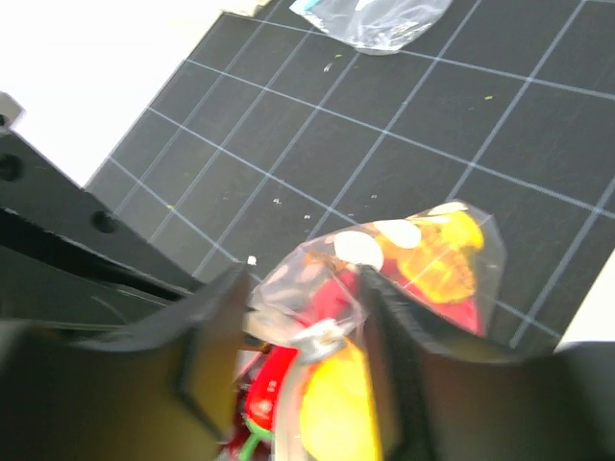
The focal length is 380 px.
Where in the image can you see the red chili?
[271, 376]

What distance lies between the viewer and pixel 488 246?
0.328 m

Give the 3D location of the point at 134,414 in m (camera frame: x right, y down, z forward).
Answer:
(-0.027, 0.028, 0.057)

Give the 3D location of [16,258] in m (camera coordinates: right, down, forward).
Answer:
(-0.086, 0.009, 0.110)

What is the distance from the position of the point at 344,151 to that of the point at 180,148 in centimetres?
26.8

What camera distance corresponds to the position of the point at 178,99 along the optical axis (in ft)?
2.014

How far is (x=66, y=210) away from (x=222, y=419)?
8.3cm

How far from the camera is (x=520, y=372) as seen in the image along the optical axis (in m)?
0.042

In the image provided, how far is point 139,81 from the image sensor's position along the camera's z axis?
2.167ft

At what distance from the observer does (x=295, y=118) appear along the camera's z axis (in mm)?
487

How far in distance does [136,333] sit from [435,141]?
1.217 feet

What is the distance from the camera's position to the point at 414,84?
0.429 meters

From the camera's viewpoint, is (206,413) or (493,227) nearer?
(206,413)

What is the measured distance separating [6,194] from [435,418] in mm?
126

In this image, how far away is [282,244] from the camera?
1.374ft

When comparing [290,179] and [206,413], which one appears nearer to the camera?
[206,413]

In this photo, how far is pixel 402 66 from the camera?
1.463 ft

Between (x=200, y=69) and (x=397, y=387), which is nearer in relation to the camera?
(x=397, y=387)
